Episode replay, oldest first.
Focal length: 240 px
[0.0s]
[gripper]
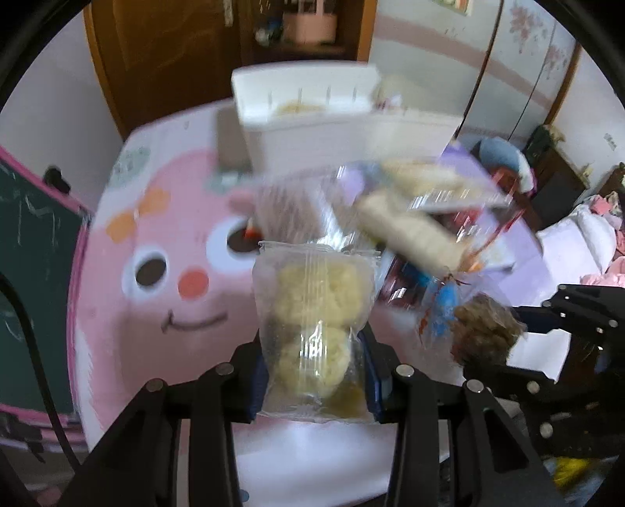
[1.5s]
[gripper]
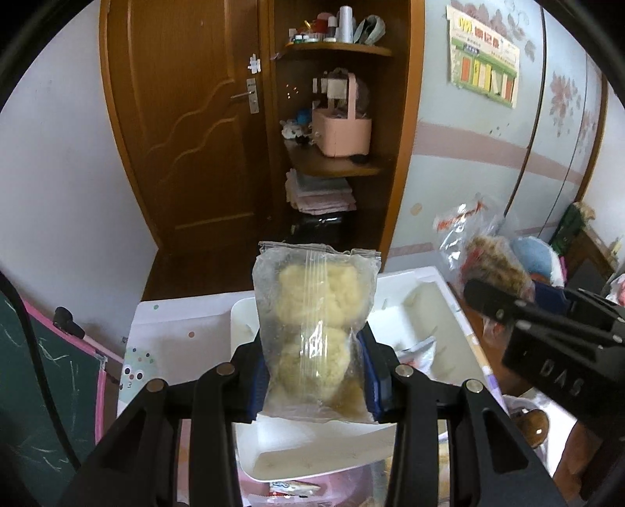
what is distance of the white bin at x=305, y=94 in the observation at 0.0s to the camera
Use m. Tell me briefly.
Approximately 0.381 m.

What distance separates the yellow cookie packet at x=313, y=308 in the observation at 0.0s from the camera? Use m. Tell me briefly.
Looks like 0.099 m.

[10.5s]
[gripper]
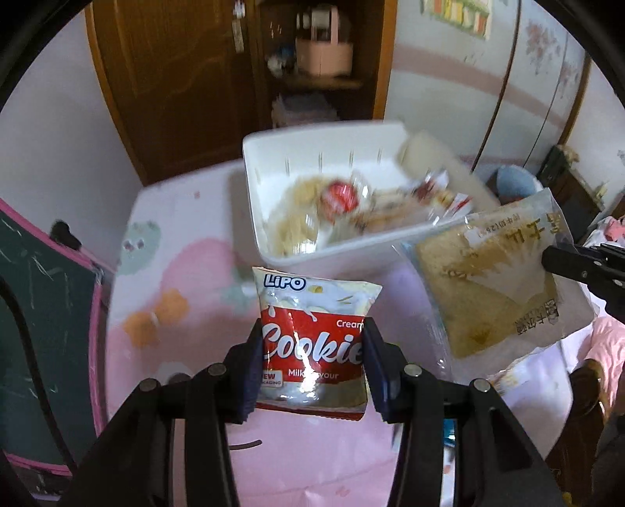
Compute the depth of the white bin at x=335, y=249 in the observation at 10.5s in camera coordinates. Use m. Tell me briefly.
I'd say 0.207 m.

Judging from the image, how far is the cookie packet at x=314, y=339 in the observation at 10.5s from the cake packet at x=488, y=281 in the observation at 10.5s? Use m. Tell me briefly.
I'd say 0.123 m.

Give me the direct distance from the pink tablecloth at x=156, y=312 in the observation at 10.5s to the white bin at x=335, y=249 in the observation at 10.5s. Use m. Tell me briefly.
Just about 0.240 m.

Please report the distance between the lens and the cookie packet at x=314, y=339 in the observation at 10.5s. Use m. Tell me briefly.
It's about 0.102 m away.

